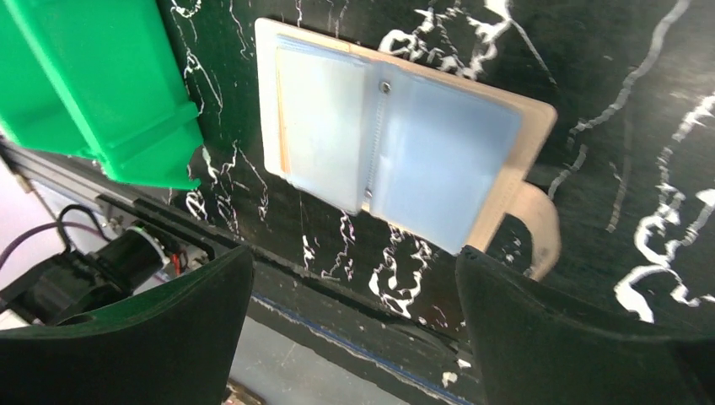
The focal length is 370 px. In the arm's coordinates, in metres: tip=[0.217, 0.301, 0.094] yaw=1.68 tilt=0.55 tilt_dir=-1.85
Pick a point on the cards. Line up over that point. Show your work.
Cards: at (439, 152)
Where the gripper would land: (419, 168)
Error right in the image ≈ 0.009 m
Error up in the image ≈ 0.013 m
Image right, in the arm's axes = (cos(yaw), sin(yaw)) = (cos(1.68), sin(1.68)) = (-0.109, 0.994)
Image up, in the arm's axes = (-sin(yaw), cos(yaw)) = (-0.994, -0.109)
Move = error right * image right + error up * image up = 0.009 * (-0.109, 0.994) + 0.013 * (-0.994, -0.109) = (-0.014, 0.008) m
New position = tip + move = (0.217, 0.301) + (-0.014, 0.008) = (0.203, 0.309) m
Length of the move = sqrt((-0.014)^2 + 0.008^2) = 0.016 m
Lined up already (within 0.02 m)? 0.016 < 0.02, so yes
